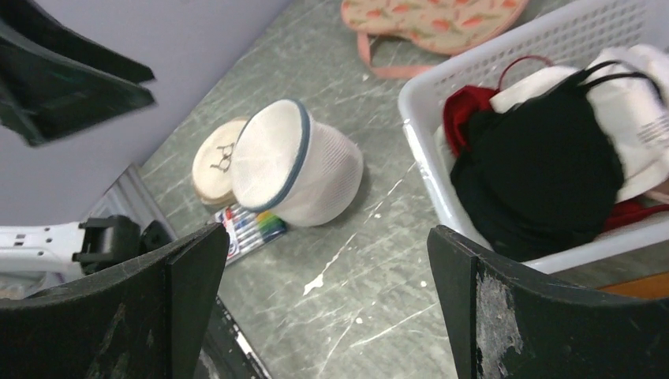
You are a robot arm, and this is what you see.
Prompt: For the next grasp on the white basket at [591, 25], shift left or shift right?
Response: right

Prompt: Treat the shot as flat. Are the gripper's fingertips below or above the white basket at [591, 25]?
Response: below

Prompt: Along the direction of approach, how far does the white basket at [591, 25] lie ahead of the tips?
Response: 313 millimetres

